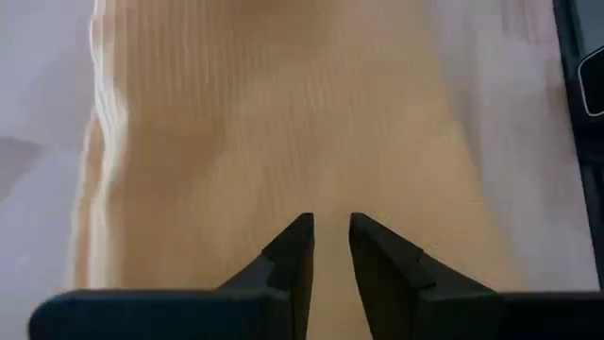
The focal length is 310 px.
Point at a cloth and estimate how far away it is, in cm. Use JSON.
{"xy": [274, 117], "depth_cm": 15.7}
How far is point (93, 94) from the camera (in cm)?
15.3
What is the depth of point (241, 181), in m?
0.14
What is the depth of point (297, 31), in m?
0.17
